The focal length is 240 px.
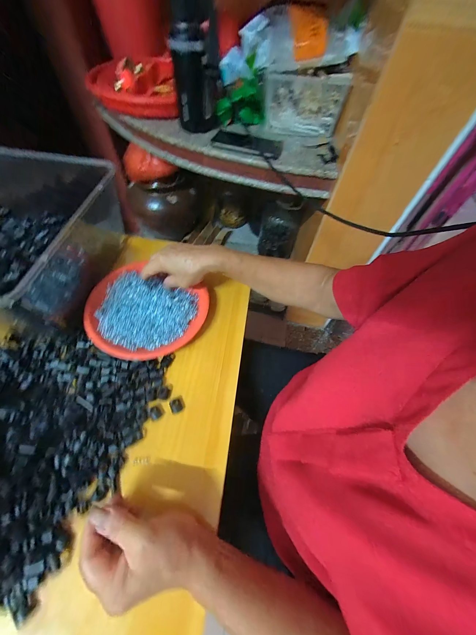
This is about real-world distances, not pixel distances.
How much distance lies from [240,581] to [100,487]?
0.18 meters

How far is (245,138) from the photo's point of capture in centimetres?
61.3

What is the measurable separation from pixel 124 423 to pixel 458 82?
28.49 inches

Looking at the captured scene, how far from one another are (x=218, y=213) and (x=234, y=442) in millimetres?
1072

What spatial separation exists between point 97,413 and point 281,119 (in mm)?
760

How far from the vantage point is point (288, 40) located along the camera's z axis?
0.56m

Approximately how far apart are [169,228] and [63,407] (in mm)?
939

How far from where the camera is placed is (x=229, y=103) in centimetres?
59.9

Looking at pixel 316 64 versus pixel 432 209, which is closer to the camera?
pixel 432 209

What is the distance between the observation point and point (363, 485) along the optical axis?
0.18 metres

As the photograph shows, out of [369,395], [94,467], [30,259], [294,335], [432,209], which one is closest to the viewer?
[369,395]

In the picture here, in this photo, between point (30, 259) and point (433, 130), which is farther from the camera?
point (433, 130)

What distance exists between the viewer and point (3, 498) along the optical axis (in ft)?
0.82

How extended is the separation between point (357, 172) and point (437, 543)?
2.021ft

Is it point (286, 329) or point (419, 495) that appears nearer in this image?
point (419, 495)

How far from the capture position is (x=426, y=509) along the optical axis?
0.487 ft

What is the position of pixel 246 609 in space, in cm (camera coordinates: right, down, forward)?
(0.8, 26.1, 21.5)

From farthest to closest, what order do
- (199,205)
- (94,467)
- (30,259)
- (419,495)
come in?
(199,205) → (30,259) → (94,467) → (419,495)

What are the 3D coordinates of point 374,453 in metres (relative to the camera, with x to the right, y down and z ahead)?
(0.108, 0.107, 0.189)

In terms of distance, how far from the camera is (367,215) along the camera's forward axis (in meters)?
0.65

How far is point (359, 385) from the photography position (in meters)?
0.24

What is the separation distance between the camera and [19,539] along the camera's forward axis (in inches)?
9.57

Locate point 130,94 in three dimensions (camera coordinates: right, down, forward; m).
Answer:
(-0.270, -0.560, 0.602)
